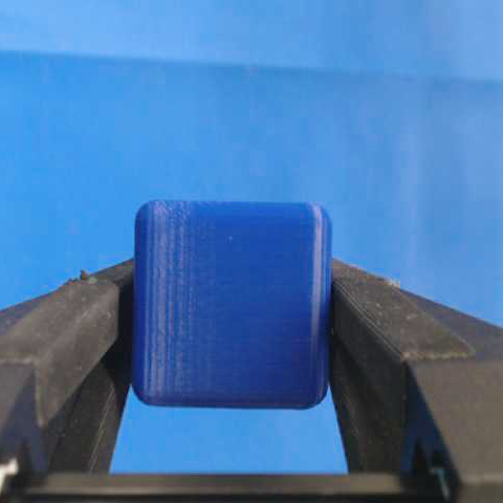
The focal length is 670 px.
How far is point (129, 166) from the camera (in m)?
0.341
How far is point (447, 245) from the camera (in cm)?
35.1
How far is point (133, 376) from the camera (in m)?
0.130
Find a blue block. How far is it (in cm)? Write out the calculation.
Pixel: (230, 304)
Opposite edges: (229, 408), (234, 203)
Apparent span = √((234 − 229)² + (408 − 203)²) = 205 px
Physical span ≈ 3.9 cm
Depth = focal length × physical span ÷ apparent span = 670 × 3.9 ÷ 205 = 12.7 cm
